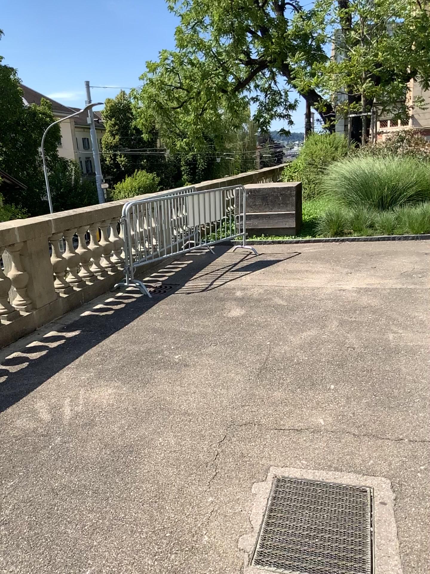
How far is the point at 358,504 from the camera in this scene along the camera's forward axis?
2.09 metres

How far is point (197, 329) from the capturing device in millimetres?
4523

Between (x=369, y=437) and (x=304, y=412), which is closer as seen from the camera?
(x=369, y=437)

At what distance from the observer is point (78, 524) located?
7.00 ft

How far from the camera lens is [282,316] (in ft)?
15.4

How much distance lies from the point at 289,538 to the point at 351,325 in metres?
2.56

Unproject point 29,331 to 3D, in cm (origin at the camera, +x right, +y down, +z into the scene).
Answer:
(-187, 52, 483)

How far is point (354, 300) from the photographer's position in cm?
491

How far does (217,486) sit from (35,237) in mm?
3462

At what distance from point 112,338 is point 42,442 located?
5.51 feet

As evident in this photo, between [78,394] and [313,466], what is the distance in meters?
1.78

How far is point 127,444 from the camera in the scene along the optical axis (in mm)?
2719

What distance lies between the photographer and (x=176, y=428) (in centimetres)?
284

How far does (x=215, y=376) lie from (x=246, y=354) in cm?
45

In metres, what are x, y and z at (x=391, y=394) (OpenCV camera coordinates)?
(1.11, 0.71, 2.98)

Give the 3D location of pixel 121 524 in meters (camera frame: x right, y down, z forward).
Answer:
(-0.41, 1.08, 2.11)

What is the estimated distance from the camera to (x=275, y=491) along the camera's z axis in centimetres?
222

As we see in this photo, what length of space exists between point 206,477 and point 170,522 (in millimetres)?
323

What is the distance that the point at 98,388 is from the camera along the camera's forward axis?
3459 mm
